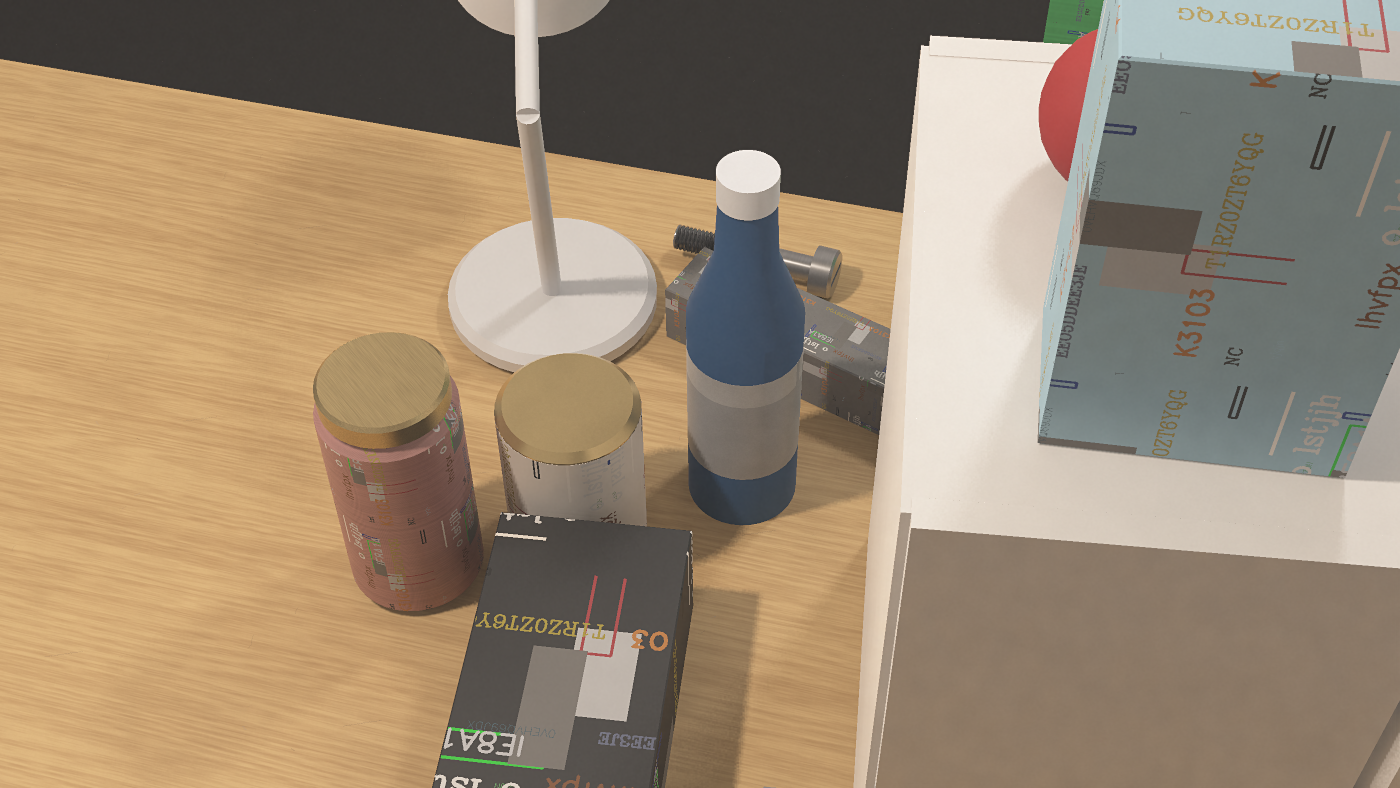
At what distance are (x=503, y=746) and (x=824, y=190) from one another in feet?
5.09

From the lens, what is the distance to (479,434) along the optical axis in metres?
1.03

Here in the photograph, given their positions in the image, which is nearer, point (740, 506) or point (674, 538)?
point (674, 538)

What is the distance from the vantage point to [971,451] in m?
0.59

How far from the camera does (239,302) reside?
1104mm

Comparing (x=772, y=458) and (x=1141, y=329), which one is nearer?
(x=1141, y=329)

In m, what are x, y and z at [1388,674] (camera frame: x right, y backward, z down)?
(0.230, -0.602, 0.094)

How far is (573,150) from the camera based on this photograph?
2.35m

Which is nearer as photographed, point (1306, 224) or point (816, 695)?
point (1306, 224)

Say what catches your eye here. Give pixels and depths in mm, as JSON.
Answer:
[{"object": "can", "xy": [572, 440], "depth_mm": 886}]

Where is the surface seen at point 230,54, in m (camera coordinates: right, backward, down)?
(-0.646, -2.483, -0.467)

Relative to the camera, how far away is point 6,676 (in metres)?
0.93

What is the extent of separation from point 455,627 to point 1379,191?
1.899 feet

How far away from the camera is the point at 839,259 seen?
1094mm

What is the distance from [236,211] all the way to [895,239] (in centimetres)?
42.1

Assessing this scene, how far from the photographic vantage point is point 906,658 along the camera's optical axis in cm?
62.5

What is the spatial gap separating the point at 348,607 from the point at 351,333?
200mm

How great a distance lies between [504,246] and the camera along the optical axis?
110.9 centimetres
